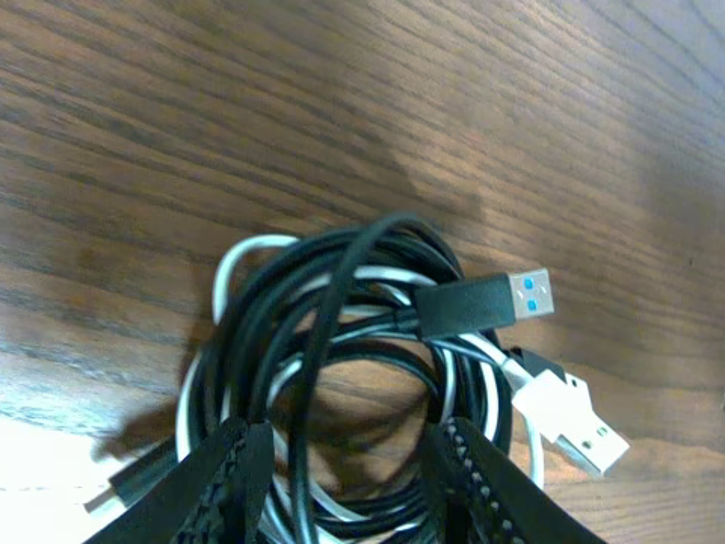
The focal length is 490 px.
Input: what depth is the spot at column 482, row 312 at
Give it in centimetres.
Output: The camera is 14 centimetres from the spot at column 482, row 312.
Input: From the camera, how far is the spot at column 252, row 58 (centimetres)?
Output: Estimated at 14 centimetres.
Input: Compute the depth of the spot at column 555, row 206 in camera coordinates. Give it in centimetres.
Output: Around 20 centimetres.
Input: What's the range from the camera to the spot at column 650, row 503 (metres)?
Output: Roughly 0.26 metres.
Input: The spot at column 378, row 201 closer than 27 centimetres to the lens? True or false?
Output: true
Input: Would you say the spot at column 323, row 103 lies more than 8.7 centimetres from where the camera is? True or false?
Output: true
